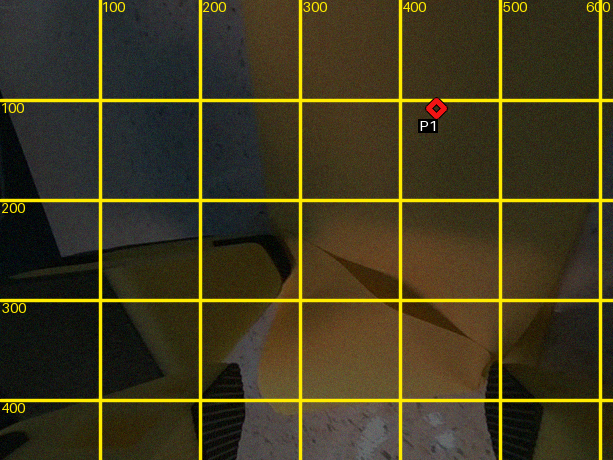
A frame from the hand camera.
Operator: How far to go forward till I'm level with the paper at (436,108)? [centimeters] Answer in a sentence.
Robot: The approach-axis offset between the TCP and the paper at (436,108) is 2.4 centimeters.
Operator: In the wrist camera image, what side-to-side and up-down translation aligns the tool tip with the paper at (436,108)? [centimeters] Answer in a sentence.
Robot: The planar move that aligns the end effector with the paper at (436,108) is 1.4 centimeters right and 5.1 centimeters up.
